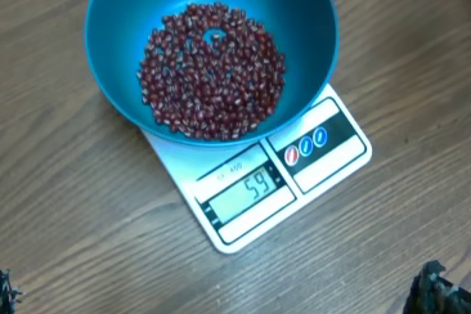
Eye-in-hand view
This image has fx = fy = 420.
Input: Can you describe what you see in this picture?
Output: A blue bowl of small dark red beans sits on a white digital scale on a brown wood-grain surface, with dark objects at the lower corners of the view.
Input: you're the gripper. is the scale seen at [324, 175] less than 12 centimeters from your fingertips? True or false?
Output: False
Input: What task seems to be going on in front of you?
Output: Dark red beans seem to be getting weighed in a bowl.
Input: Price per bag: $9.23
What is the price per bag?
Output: $9.23
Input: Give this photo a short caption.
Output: Red beans on a digital scale
